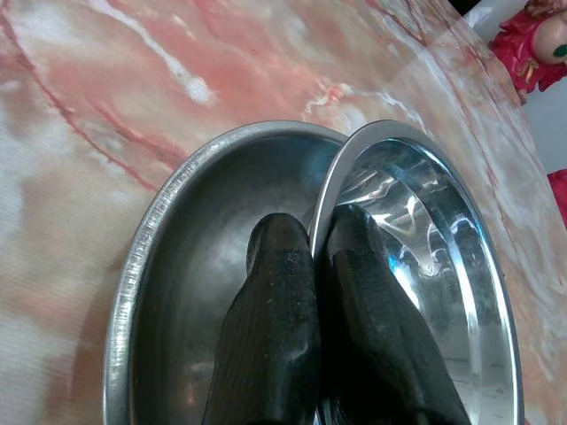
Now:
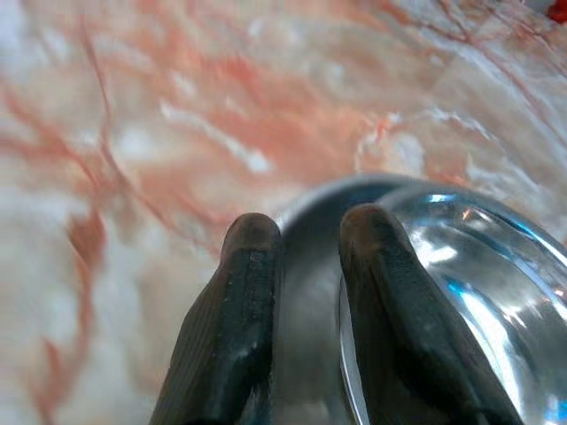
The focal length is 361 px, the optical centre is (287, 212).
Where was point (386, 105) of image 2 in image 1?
[341, 75]
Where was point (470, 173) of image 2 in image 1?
hidden
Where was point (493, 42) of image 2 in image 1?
[443, 51]
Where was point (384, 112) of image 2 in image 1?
[337, 81]
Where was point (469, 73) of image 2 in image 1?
[420, 70]
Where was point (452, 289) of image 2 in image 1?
hidden
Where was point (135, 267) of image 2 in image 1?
[23, 167]
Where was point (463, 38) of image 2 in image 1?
[420, 38]
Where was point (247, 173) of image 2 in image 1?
[184, 99]
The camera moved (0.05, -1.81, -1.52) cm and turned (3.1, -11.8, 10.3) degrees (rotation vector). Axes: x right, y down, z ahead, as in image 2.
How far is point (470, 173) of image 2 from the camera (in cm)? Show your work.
Same point in image 1: hidden, so can't triangulate
Depth ≈ 28.3 cm
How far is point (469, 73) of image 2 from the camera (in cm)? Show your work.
Same point in image 1: (420, 70)
Lens distortion: small
With the camera's turn undone = (420, 70) rotated by (-3.1, 11.8, -10.3) degrees = (479, 50)
Disparity in y = 50 − 73 = -23 px
Pixels from centre = 50 − 212 = -162 px
Depth = (focal length × move down − pixels from centre × move ahead) ÷ disparity = (361 × (-1.81) − (-162) × (-1.52)) ÷ (-23) = (-653.41 − 246.24) ÷ (-23) = -899.65 ÷ (-23) = 39.1 cm
